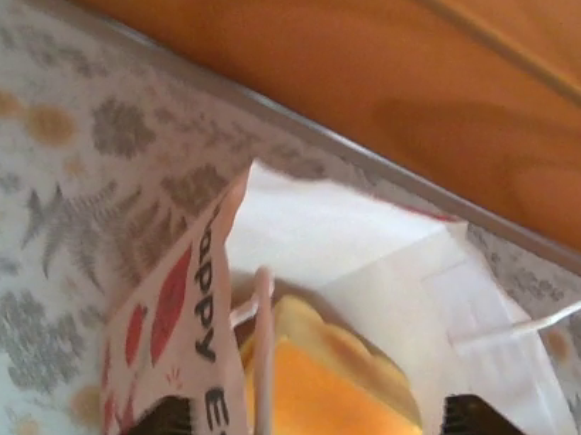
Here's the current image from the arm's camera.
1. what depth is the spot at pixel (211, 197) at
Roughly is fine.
51 cm
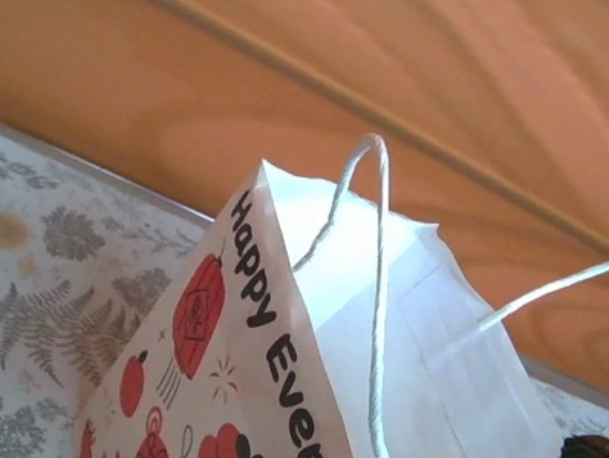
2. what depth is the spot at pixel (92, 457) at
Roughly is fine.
36 cm
